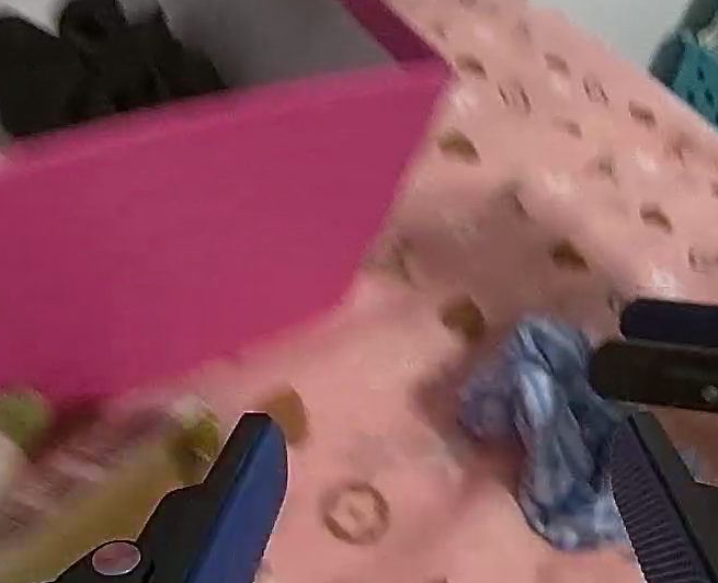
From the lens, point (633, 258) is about 0.29 meters away.
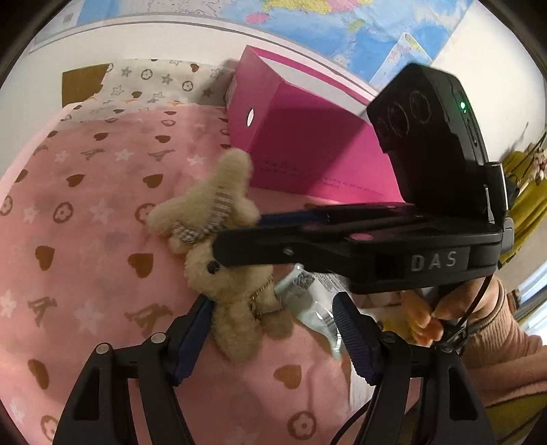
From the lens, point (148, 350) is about 0.06 meters away.
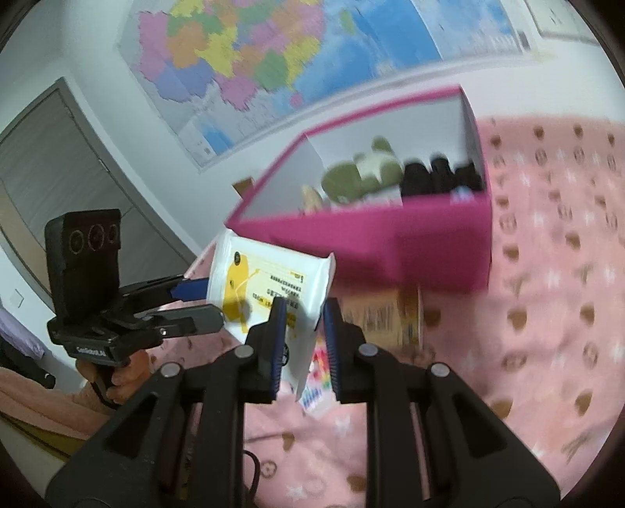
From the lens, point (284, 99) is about 0.41 meters away.
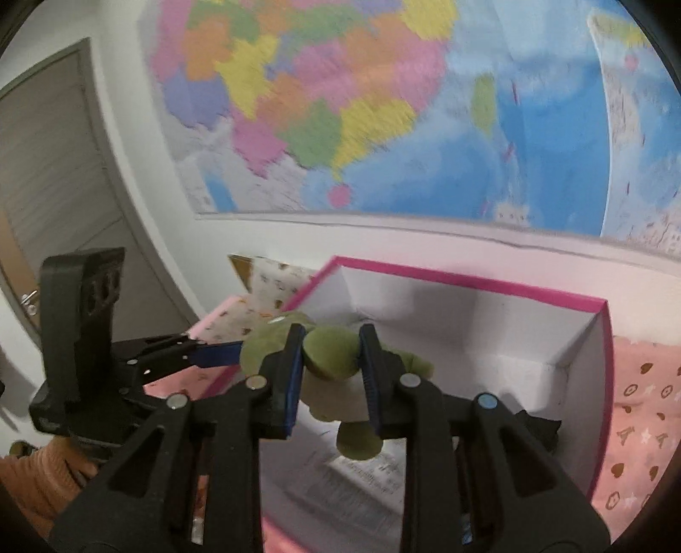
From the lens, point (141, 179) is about 0.87 meters away.
